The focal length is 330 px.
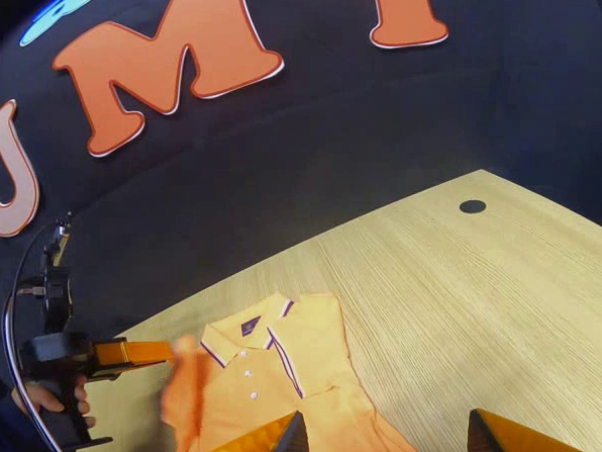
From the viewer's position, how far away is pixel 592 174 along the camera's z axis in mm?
581

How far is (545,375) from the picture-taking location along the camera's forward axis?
22.7cm

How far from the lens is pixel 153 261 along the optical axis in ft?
2.090

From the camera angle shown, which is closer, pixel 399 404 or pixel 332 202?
pixel 399 404

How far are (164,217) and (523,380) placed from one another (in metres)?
0.639

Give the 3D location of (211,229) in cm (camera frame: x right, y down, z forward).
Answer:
(-17.8, 0.1, 62.8)

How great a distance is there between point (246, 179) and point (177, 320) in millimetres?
356

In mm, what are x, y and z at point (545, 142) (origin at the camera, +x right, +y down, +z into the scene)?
(544, -258, 577)

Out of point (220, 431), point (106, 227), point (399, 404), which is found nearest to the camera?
point (399, 404)

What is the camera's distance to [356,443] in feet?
0.848

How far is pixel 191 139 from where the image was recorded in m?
0.522

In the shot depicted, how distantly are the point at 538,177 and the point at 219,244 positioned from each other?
0.763 m

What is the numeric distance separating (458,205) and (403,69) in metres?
0.325

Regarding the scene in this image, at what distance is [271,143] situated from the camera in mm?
557

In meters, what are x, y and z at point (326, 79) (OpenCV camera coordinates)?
(0.028, -0.289, 0.507)

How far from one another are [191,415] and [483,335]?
1.380ft

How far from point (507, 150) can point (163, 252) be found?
803 millimetres

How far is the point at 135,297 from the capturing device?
2.208ft

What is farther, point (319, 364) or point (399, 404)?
point (319, 364)

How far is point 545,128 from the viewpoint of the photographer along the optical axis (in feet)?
1.830

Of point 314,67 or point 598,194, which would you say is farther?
point 598,194

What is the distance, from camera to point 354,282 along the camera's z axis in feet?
1.674

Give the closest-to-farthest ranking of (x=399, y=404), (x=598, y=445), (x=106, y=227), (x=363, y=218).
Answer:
(x=598, y=445) → (x=399, y=404) → (x=106, y=227) → (x=363, y=218)
